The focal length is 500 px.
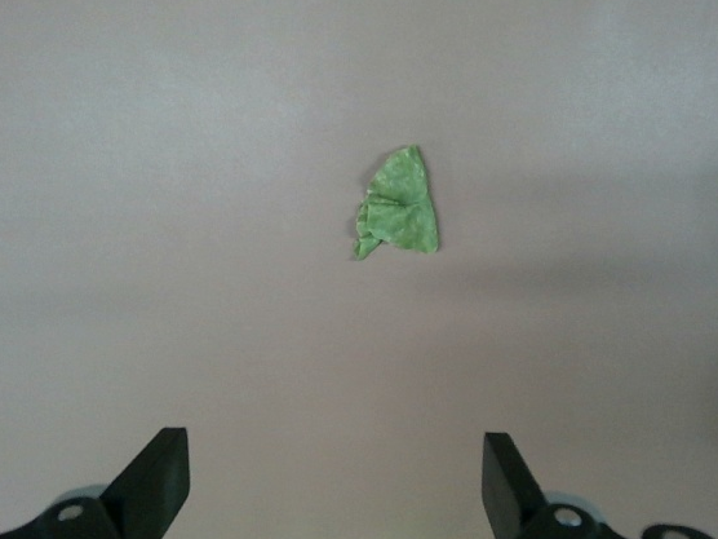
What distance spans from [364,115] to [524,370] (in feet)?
1.126

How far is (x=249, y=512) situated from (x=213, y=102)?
0.502 m

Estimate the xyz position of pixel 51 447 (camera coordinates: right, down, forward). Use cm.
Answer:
(-38.9, 22.5, 63.5)

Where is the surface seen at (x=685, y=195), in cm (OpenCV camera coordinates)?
(35.4, -8.0, 53.2)

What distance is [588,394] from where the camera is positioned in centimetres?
58.8

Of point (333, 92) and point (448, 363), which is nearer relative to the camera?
point (333, 92)

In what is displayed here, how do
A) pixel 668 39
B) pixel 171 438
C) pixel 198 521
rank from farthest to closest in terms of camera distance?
pixel 198 521 > pixel 668 39 > pixel 171 438

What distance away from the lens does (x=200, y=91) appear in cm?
52.9

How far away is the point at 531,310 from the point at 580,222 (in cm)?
11.1

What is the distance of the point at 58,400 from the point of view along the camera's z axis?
24.37 inches

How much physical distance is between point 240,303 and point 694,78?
1.778 feet

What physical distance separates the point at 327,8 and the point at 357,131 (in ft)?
0.409

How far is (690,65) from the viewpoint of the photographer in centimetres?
50.2

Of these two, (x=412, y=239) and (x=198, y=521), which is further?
(x=198, y=521)

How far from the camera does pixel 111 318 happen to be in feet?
1.941

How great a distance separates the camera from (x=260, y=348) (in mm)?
592

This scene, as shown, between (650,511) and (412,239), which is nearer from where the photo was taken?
(412,239)

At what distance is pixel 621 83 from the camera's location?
20.05 inches

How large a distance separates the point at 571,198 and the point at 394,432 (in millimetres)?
341

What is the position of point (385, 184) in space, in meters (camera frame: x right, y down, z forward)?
(0.028, -0.090, 0.526)

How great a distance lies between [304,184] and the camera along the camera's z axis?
548mm

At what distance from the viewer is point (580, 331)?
0.571 m

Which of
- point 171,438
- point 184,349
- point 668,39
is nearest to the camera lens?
point 171,438
